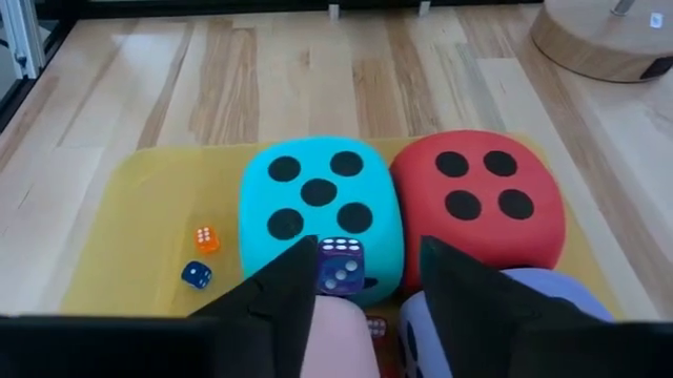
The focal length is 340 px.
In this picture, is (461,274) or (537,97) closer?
(461,274)

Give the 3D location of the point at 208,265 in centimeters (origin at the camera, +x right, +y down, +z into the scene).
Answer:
(-8.8, 5.1, 23.3)

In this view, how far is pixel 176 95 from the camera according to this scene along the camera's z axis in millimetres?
332

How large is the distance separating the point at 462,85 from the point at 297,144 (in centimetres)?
22.2

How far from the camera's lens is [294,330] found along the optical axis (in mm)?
75

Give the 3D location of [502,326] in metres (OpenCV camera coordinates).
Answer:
(0.030, 0.025, 0.061)

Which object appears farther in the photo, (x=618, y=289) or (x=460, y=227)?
(x=618, y=289)

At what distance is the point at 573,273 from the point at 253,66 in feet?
1.09

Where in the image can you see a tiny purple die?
[341, 266]

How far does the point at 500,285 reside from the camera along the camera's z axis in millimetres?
71

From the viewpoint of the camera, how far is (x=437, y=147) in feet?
0.60

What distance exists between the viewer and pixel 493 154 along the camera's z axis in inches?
7.12

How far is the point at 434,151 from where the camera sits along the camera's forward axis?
0.18 m

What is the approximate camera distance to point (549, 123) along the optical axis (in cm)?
30.7

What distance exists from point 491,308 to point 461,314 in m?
0.01

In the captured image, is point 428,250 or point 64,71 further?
point 64,71

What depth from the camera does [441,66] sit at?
353mm

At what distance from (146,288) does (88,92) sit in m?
0.23
